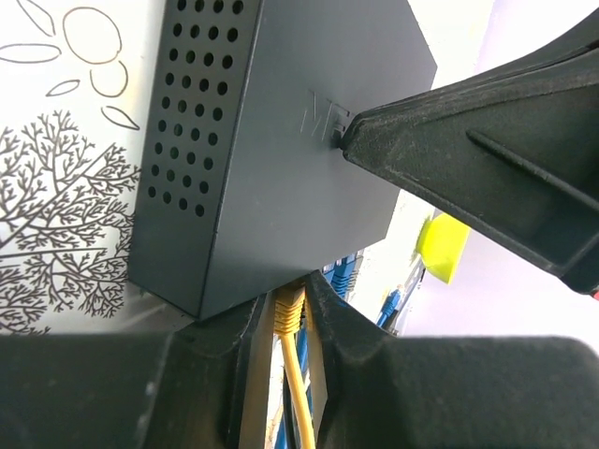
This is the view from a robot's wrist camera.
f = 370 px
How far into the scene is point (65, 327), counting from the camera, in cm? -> 8.0 centimeters
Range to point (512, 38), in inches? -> 19.3 inches
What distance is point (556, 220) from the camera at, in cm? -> 11.7 centimeters
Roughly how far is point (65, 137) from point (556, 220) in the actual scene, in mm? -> 138 millimeters
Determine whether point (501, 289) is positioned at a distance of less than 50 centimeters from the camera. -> no
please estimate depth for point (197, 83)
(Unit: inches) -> 2.9 inches
